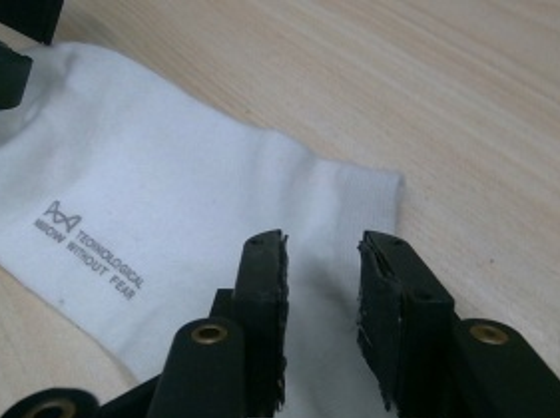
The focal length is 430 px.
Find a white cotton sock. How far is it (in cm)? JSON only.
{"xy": [110, 186], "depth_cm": 14.1}
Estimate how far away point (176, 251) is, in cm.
12.9
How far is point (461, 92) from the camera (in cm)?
14.5
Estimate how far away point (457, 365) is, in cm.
6.5
